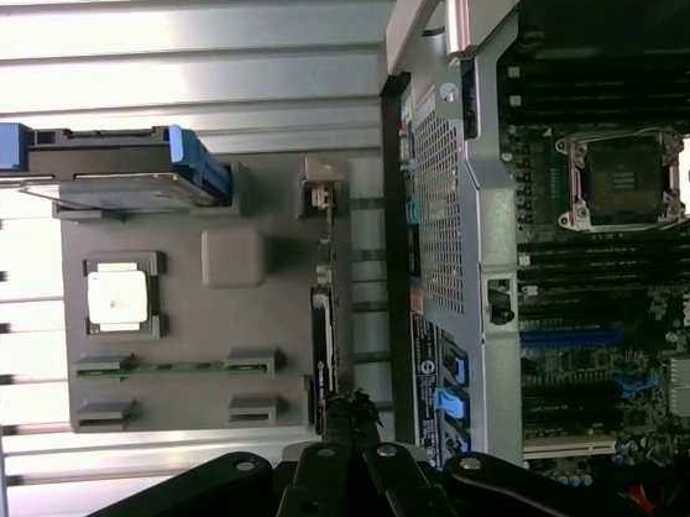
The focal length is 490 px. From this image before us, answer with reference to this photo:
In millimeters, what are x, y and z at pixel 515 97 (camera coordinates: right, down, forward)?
(120, -114, 348)

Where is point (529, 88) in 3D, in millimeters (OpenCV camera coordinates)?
(136, -125, 363)

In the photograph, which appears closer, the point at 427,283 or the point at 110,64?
the point at 427,283

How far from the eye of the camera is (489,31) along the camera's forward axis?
0.215m

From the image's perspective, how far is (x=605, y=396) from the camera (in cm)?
37.4

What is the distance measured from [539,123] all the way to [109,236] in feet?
1.089

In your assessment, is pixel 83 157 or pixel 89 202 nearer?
pixel 83 157

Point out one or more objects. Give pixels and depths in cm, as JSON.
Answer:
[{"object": "gpu", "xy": [325, 323], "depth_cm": 29.7}]

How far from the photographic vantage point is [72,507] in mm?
371

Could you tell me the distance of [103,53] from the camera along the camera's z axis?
0.366m

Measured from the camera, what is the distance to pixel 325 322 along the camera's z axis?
0.297 m

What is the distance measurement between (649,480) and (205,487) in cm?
39.4

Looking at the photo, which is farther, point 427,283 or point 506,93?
point 506,93

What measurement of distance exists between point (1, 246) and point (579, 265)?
440 mm

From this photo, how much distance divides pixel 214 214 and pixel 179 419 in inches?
6.39

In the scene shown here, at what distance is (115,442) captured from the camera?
1.216 ft

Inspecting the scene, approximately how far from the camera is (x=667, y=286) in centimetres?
37.4

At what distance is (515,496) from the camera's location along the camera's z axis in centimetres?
9.1
